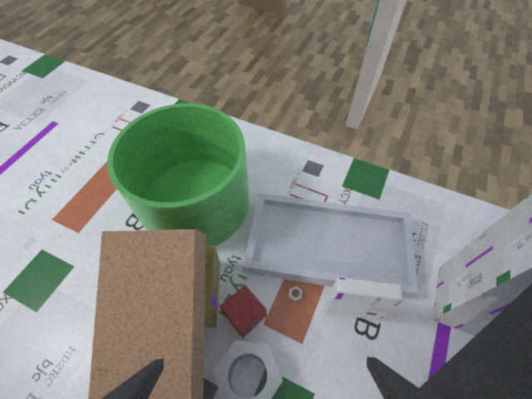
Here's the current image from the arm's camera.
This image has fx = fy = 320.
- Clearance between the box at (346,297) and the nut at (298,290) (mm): 18 millimetres
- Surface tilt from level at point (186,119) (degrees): 90 degrees
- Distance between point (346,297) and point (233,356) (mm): 82 millimetres
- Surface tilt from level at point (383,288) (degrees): 0 degrees
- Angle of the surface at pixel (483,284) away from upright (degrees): 0 degrees
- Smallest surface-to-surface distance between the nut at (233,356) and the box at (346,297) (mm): 49 millimetres
